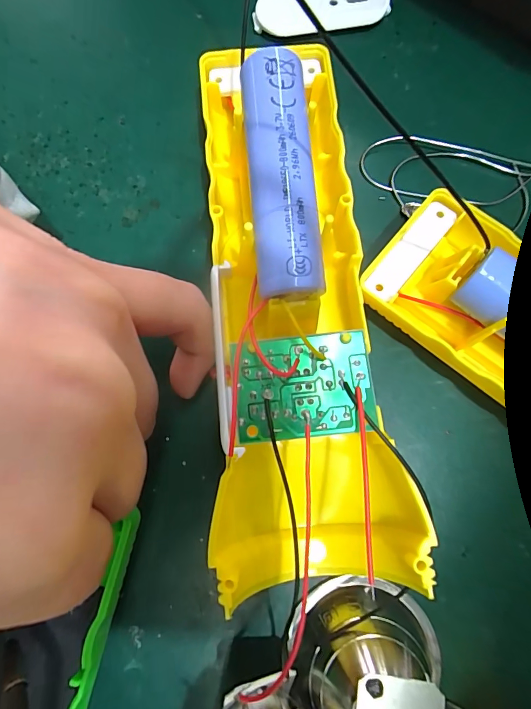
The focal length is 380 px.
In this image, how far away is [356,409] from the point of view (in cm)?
9.5

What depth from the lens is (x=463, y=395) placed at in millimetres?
123

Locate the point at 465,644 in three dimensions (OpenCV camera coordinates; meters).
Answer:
(0.058, 0.083, 0.110)

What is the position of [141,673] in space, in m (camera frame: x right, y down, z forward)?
(-0.036, 0.091, 0.110)

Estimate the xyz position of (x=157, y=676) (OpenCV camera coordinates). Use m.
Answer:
(-0.031, 0.092, 0.110)

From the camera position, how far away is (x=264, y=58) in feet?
0.328

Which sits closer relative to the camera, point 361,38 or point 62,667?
point 62,667

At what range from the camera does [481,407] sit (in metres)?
0.122

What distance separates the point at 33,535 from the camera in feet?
0.249

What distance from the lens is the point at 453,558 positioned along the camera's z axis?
0.378 feet

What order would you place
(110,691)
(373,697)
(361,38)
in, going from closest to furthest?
(373,697) → (110,691) → (361,38)

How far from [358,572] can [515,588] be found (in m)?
0.050

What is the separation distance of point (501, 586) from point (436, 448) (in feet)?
0.141

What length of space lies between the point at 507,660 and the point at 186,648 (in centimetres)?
9.3

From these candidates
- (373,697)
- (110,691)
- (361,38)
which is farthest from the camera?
(361,38)

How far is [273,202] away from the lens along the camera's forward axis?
0.097 metres

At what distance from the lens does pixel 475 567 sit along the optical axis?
0.115 metres

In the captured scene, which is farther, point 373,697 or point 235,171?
point 235,171

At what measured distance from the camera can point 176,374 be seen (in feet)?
0.361

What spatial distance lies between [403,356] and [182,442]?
0.076m

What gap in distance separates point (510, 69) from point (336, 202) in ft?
0.324

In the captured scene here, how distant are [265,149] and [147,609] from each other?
0.437ft

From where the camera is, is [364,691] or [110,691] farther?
[110,691]
